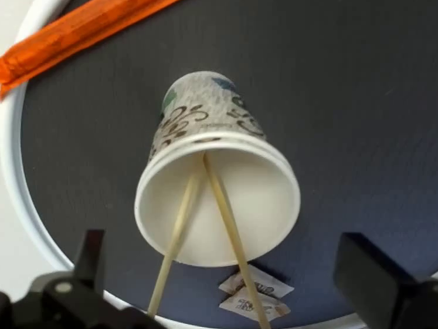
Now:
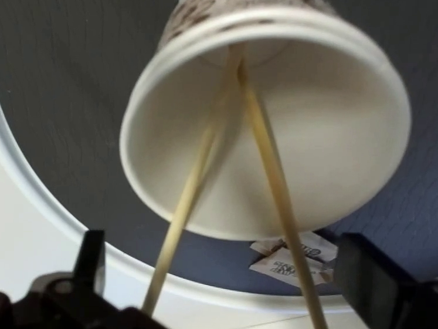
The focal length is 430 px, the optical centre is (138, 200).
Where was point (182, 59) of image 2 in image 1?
[173, 157]
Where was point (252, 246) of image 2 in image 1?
[220, 287]
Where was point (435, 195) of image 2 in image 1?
hidden
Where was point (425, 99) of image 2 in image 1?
[333, 172]
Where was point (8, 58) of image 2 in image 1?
[36, 144]
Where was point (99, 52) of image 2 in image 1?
[104, 140]
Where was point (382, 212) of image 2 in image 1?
[316, 255]
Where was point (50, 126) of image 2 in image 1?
[62, 193]
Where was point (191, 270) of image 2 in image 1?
[174, 311]
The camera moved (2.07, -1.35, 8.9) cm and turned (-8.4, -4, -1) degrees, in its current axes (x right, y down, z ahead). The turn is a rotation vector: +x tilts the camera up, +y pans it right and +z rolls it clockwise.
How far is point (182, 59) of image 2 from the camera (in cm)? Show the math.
Match in image 1: (173, 157)
Lens distortion: small
Without the rotation = (173, 157) rotated by (8.4, 4, 1) degrees = (206, 92)
Shift in y = 92 - 59 = 33 px
Pixels from centre = 92 - 200 = -108 px
Depth = (focal length * move down - pixels from centre * move ahead) / shift = (430 * (-1.35) - (-108) * 8.9) / 33 = (-580.5 - (-961.2)) / 33 = 380.7 / 33 = 11.5 cm
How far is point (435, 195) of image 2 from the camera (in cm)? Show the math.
Match in image 1: hidden, so can't triangulate
Estimated depth ~ 30.4 cm
